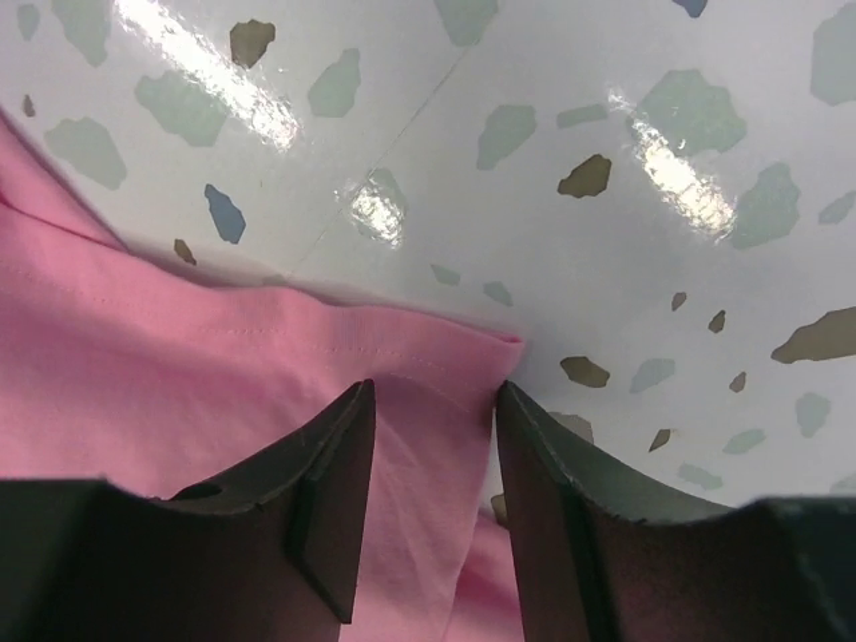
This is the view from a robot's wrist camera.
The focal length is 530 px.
Q1. Approach-axis distance from fingertips to the pink t-shirt @ [202, 363], please. (Unit: cm)
A1. 0.8 cm

Q2. On which side, left or right, of the fingers is the pink t-shirt @ [202, 363]?
[1] right [2] left
A2. 2

